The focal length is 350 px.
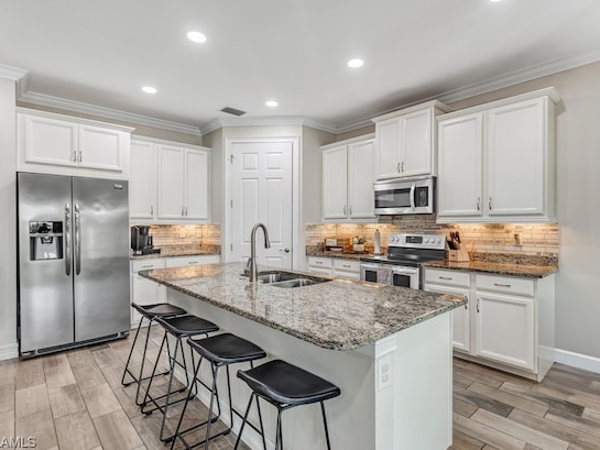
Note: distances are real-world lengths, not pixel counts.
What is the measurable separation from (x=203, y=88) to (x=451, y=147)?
2.68m

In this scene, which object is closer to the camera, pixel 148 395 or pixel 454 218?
pixel 148 395

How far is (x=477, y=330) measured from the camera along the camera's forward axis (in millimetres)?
3030

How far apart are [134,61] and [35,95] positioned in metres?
1.65

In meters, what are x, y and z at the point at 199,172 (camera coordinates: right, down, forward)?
(-1.43, -0.76, 5.06)

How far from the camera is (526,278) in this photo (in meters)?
2.74

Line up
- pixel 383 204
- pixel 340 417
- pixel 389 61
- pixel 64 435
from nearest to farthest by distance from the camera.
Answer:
pixel 340 417 < pixel 64 435 < pixel 389 61 < pixel 383 204

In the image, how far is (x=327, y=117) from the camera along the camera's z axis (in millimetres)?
4748

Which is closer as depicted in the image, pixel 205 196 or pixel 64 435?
pixel 64 435

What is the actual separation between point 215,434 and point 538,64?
3928 millimetres

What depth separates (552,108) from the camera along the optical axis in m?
2.97

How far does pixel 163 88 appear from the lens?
12.4 feet

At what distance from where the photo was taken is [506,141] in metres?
3.08

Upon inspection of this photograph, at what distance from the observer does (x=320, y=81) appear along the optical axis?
3.58 m

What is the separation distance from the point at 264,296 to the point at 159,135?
3888mm

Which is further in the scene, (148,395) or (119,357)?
(119,357)

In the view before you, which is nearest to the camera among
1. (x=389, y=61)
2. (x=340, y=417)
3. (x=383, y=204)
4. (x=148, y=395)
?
(x=340, y=417)

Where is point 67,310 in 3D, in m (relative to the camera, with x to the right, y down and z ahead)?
(-2.31, 0.86, 3.59)

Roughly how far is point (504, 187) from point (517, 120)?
23.5 inches

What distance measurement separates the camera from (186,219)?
4.95 m

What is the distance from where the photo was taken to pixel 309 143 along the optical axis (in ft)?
16.0

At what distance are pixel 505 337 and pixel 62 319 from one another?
413 cm

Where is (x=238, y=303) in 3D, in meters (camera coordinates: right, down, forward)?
(-0.31, 0.40, 1.81)
